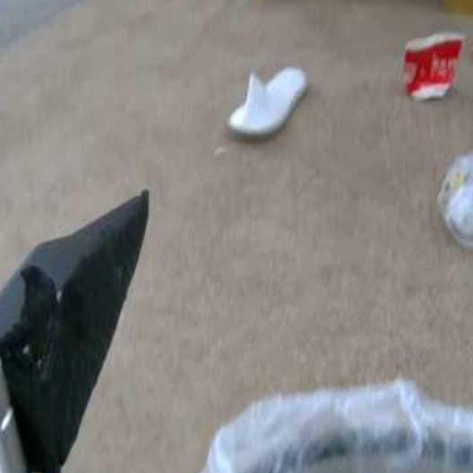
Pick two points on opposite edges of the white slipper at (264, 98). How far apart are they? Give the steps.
True size: about 9.3 cm
Opposite edges: (248, 91), (291, 112)
Size in the image = sqrt((291 - 248)^2 + (112 - 91)^2) = 48 px
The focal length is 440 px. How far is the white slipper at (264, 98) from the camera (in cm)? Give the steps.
Depth = focal length * true size / size in the image = 440 * 9.3 / 48 = 85.3 cm
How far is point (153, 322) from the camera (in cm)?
57.6
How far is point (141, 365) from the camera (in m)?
0.532
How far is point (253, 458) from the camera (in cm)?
17.4
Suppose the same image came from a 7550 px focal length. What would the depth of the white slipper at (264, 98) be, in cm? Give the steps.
Depth = focal length * true size / size in the image = 7550 * 9.3 / 48 = 1462.8 cm
